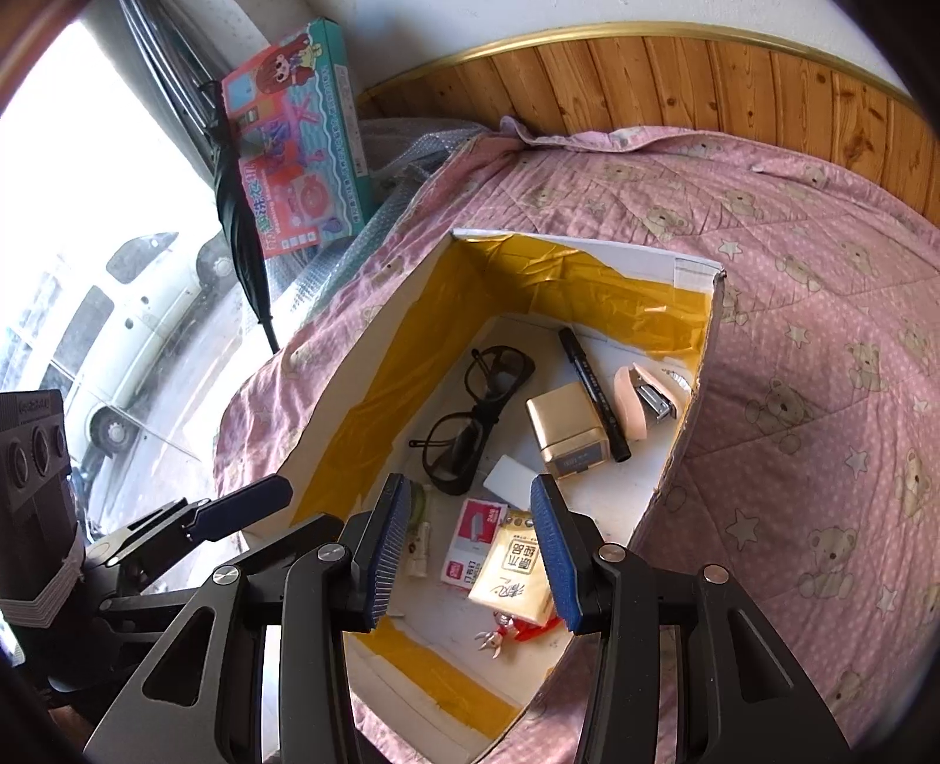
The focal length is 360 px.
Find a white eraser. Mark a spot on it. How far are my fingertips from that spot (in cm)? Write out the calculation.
Where the fingertips would meet: pixel (468, 489), depth ~ 12.9 cm
White eraser: pixel (510, 478), depth ~ 26.5 cm
Forward = object depth - fingertip depth = 26.5 - 12.9 = 13.6 cm
Right of the fingertips ~ 3.3 cm
Down from the fingertips ~ 3.1 cm
Distance = sqrt(forward**2 + right**2 + down**2) = sqrt(13.6**2 + 3.3**2 + 3.1**2) = 14.3 cm
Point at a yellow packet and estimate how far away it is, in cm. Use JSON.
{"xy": [510, 585], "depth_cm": 20.4}
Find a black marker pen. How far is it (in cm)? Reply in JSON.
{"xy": [576, 354], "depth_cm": 30.5}
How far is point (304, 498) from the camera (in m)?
0.261
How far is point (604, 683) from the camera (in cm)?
4.2
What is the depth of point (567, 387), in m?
0.254
